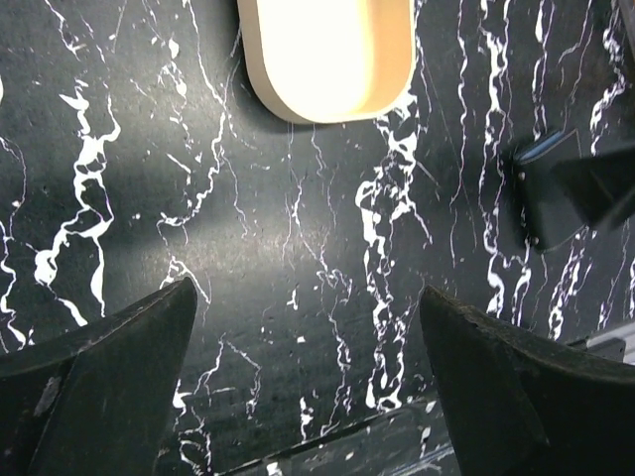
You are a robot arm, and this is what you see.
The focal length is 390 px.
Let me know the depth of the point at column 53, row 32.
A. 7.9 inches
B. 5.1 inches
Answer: A
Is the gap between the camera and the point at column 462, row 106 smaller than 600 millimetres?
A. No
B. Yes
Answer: B
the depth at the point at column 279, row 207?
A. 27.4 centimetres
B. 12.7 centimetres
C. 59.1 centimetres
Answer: A
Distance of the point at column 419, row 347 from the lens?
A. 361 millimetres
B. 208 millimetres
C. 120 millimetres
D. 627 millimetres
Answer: A
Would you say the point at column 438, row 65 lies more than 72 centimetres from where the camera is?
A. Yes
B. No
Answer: B
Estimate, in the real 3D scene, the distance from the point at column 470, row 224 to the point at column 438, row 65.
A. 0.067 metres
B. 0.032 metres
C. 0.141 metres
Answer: C
